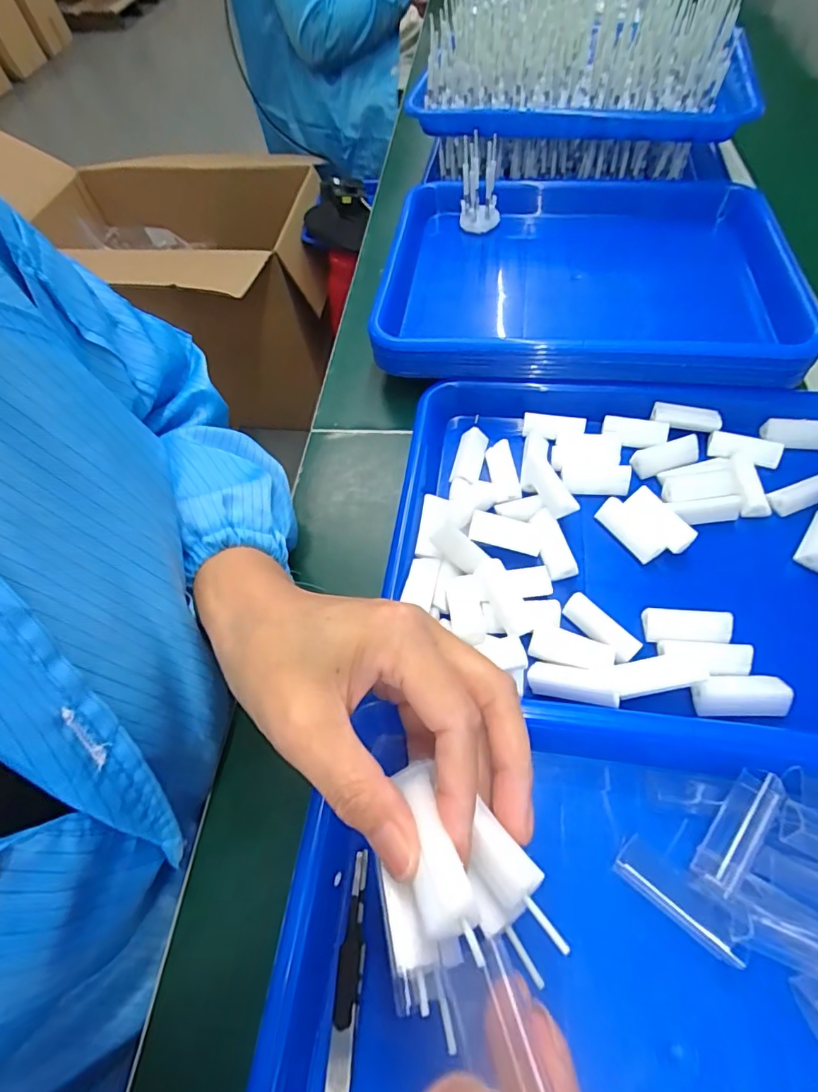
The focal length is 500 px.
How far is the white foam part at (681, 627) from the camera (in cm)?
28.3
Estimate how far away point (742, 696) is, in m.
0.259
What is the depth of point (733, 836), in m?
0.227
